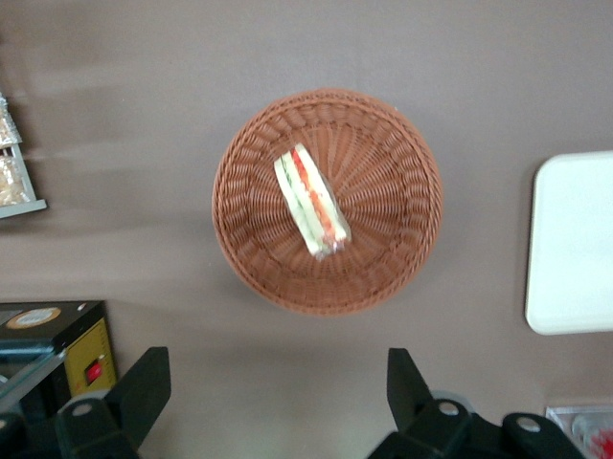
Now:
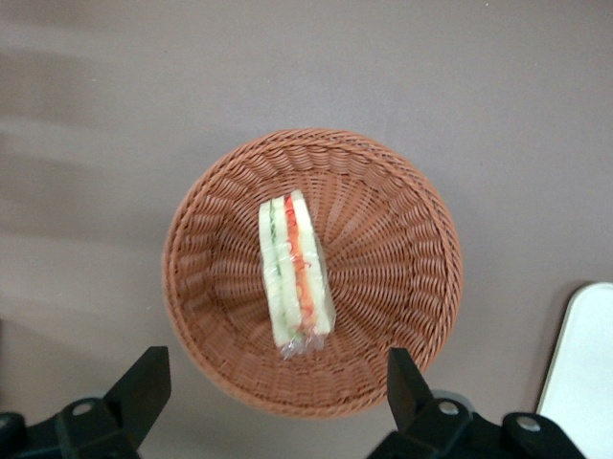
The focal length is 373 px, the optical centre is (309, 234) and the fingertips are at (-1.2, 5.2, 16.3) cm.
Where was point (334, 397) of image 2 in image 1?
[365, 293]
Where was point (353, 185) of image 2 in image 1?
[341, 128]
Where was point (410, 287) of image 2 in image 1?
[404, 197]
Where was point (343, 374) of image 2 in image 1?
[369, 277]
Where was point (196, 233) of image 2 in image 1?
[232, 196]
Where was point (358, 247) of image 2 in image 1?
[356, 175]
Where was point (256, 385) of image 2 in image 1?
[305, 299]
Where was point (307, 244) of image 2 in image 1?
[316, 180]
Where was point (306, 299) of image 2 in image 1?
[324, 217]
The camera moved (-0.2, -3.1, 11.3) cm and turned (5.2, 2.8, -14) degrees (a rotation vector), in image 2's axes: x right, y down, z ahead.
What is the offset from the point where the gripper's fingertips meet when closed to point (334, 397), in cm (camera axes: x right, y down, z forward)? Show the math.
Same point in image 1: (365, 293)
Lens distortion: small
Corrected for the turn = (365, 293) rotated by (-5.2, -2.8, 14) degrees = (327, 337)
Shift in y = 337 − 397 = -60 px
Pixels from centre = 337 − 234 = 103 px
Depth = (focal length × move down − pixels from centre × move ahead) / shift = (373 × (-3.1) − 103 × 11.3) / (-60) = (-1156.3 − 1163.9) / (-60) = -2320.2 / (-60) = 38.7 cm
Right of the camera = (x − centre x) × depth / focal length = (334 − 309) × 38.7 / 373 = 2.6 cm
Down from the camera = (y − centre y) × depth / focal length = (397 − 234) × 38.7 / 373 = 16.9 cm
Offset = (right, down, depth) − fingertips = (2.6, 16.9, 38.7) − (-1.2, 5.2, 16.3) = (3.8, 11.7, 22.4) cm
Between the fingers? no
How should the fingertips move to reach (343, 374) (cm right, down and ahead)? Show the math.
Same point in image 1: (369, 277)
Lens distortion: small
Corrected for the turn = (369, 277) rotated by (-5.2, -2.8, 14) degrees = (335, 322)
Shift in y = 322 − 374 = -52 px
Pixels from centre = 322 − 234 = 88 px
Depth = (focal length × move down − pixels from centre × move ahead) / shift = (373 × (-3.1) − 88 × 11.3) / (-52) = (-1156.3 − 994.4) / (-52) = -2150.7 / (-52) = 41.4 cm
Right of the camera = (x − centre x) × depth / focal length = (343 − 309) × 41.4 / 373 = 3.8 cm
Down from the camera = (y − centre y) × depth / focal length = (374 − 234) × 41.4 / 373 = 15.5 cm
Offset = (right, down, depth) − fingertips = (3.8, 15.5, 41.4) − (-1.2, 5.2, 16.3) = (5.0, 10.3, 25.1) cm
Between the fingers? no
